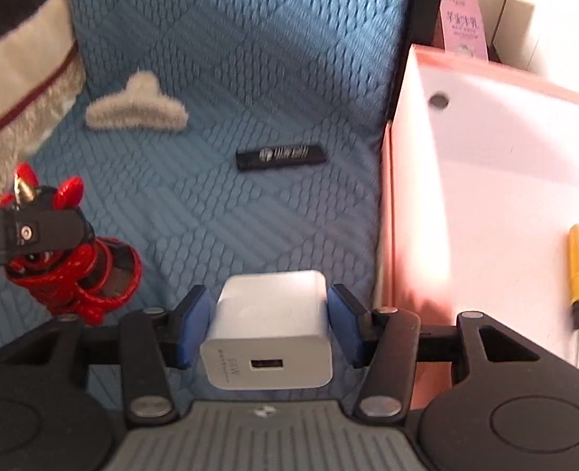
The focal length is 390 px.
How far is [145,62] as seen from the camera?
15.02 inches

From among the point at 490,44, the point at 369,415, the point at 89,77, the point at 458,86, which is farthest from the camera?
the point at 490,44

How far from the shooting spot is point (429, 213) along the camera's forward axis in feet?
0.662

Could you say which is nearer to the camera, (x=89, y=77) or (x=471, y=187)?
(x=471, y=187)

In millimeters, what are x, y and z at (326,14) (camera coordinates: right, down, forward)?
(36, -195, 309)

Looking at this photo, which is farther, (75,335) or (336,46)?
(336,46)

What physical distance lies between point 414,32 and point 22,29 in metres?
0.379

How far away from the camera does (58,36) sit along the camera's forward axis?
1.104 ft

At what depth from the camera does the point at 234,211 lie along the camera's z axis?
12.98 inches

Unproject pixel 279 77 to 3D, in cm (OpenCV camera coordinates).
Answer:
(-0.9, -15.8, 37.3)

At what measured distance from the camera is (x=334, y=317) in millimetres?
122

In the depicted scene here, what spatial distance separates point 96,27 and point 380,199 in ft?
1.153

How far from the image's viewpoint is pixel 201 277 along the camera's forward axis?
291mm

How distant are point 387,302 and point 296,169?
0.158 m

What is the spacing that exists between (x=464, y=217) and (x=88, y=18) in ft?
1.438

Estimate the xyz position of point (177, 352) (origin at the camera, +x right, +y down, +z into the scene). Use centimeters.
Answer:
(-2.7, 2.9, 8.9)

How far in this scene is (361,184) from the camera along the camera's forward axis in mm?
347

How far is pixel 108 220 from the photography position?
0.314 meters

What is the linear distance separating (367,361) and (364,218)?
0.241m

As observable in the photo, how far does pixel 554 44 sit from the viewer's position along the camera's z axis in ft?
2.512

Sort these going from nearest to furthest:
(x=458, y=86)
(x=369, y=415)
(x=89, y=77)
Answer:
1. (x=369, y=415)
2. (x=458, y=86)
3. (x=89, y=77)

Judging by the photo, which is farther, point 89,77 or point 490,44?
point 490,44

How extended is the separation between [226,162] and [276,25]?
14.0 centimetres
